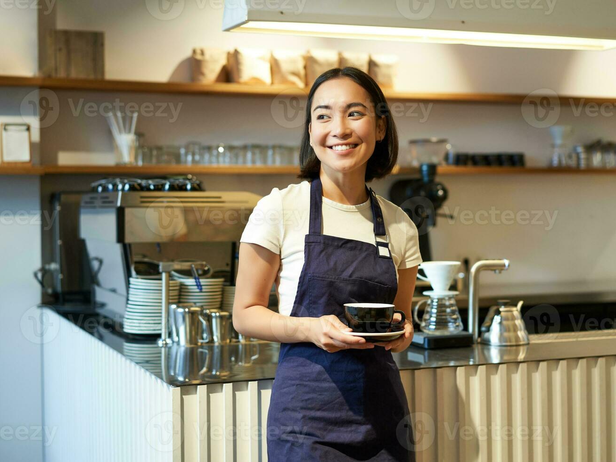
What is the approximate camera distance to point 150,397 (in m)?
2.04

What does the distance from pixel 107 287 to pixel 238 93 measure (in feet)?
5.10

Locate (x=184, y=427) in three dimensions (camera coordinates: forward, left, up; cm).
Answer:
(187, 31, -49)

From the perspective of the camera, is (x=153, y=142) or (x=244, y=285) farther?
(x=153, y=142)

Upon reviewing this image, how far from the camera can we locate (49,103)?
4189 mm

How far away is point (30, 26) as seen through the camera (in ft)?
13.1

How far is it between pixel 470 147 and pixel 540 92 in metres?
0.66

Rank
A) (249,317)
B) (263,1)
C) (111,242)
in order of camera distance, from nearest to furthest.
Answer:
(249,317) → (263,1) → (111,242)

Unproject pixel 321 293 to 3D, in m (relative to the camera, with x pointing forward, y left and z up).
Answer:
(1.60, -0.03, -0.13)

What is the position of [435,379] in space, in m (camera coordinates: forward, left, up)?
(2.13, -0.36, -0.42)

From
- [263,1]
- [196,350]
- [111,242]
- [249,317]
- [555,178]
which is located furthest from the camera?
[555,178]

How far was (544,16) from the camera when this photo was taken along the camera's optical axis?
2.29m

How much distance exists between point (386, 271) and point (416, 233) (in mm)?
203

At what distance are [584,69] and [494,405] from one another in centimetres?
405

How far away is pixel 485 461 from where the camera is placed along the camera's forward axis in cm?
214

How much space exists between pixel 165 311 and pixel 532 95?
355 cm

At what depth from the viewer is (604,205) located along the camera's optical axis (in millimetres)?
5614

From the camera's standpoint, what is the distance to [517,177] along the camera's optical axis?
536cm

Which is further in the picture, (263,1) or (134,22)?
(134,22)

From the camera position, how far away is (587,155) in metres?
5.31

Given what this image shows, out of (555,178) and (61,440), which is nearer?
(61,440)

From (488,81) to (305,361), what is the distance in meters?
4.02

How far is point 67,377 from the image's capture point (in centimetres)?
325
